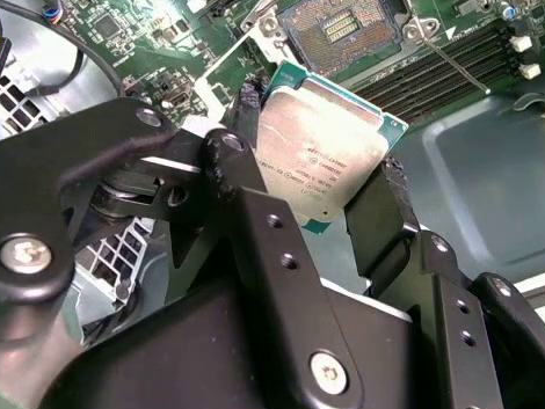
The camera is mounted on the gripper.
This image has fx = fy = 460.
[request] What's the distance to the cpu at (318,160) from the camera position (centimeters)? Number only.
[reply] 14.7
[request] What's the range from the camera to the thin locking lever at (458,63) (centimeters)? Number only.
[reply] 27.8
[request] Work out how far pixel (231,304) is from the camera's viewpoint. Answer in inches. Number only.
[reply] 3.0
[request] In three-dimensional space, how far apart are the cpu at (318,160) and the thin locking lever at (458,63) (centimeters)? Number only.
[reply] 18.2
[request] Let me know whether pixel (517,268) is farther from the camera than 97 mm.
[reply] yes
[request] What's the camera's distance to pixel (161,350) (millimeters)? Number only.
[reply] 63
